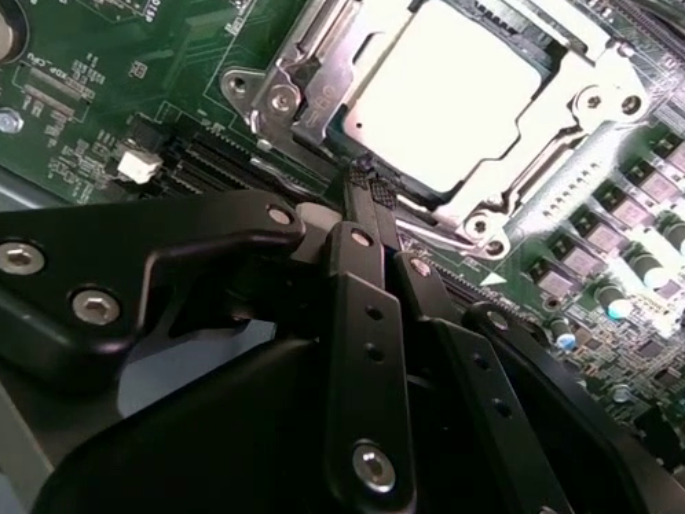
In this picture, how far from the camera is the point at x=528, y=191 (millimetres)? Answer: 160 mm or so.
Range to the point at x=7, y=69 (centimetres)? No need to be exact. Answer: It's 15 cm away.
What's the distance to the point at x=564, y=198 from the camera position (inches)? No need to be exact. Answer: The point at x=564, y=198 sits about 7 in away.
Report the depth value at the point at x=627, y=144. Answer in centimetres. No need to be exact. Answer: About 16 cm from the camera.
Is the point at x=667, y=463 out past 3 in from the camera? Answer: yes
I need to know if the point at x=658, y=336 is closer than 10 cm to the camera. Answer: no
